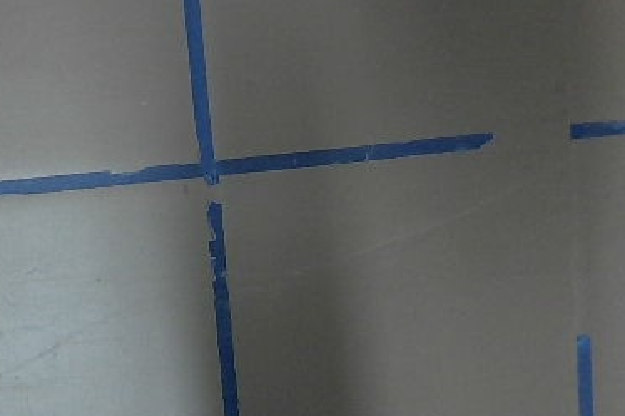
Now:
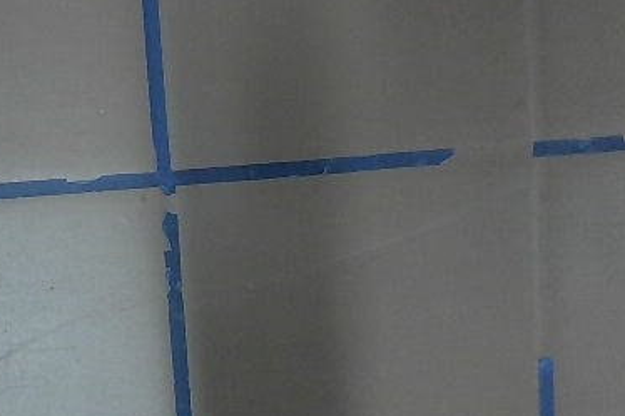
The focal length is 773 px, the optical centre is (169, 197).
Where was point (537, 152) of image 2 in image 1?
[574, 135]
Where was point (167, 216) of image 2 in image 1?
[211, 206]
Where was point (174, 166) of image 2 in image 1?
[217, 156]
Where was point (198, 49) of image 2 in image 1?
[239, 39]
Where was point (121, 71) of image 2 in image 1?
[162, 62]
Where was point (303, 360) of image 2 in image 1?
[347, 344]
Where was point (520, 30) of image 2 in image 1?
[557, 14]
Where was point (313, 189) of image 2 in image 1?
[355, 176]
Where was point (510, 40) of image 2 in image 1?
[547, 24]
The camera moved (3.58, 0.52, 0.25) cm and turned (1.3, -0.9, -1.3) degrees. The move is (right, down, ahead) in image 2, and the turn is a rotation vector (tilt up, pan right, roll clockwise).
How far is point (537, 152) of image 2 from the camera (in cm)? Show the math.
In image 1: (574, 135)
Lens distortion: small
With the camera's turn undone = (574, 135) rotated by (-1.3, 0.9, 1.3) degrees = (590, 162)
Shift in x = 590 − 537 = 53 px
Pixels from centre = 590 − 169 = 421 px
Depth = (focal length × move right − pixels from centre × move ahead) ÷ shift = (773 × 3.58 − 421 × 0.25) ÷ 53 = (2767.34 − 105.25) ÷ 53 = 2662.09 ÷ 53 = 50.2 cm
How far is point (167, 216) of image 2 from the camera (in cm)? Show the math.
In image 1: (211, 206)
Lens distortion: small
With the camera's turn undone = (211, 206) rotated by (-1.3, 0.9, 1.3) degrees = (223, 225)
Shift in x = 223 − 167 = 56 px
Pixels from centre = 223 − 169 = 54 px
Depth = (focal length × move right − pixels from centre × move ahead) ÷ shift = (773 × 3.58 − 54 × 0.25) ÷ 56 = (2767.34 − 13.5) ÷ 56 = 2753.84 ÷ 56 = 49.2 cm
